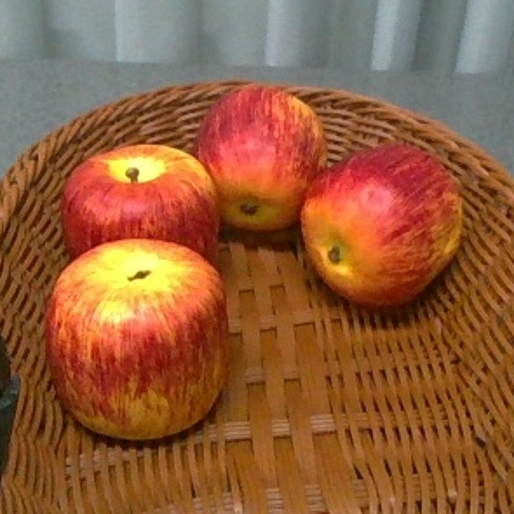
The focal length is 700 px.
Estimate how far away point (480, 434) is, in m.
0.26
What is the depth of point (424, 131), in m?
0.37
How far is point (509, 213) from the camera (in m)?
0.31
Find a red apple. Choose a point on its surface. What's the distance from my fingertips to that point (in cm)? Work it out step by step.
Where the fingertips would meet: at (287, 339), depth ≈ 10.2 cm
Red apple: at (258, 140), depth ≈ 34.2 cm
Forward = object depth - fingertip depth = 34.2 - 10.2 = 24.0 cm
Right of the fingertips ≈ 0.7 cm
Down from the fingertips ≈ -4.7 cm
Straight-line distance = √(forward² + right² + down²) = √(24.0² + 0.7² + (-4.7)²) = 24.5 cm
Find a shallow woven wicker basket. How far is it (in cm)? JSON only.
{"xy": [406, 452], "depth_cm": 25.6}
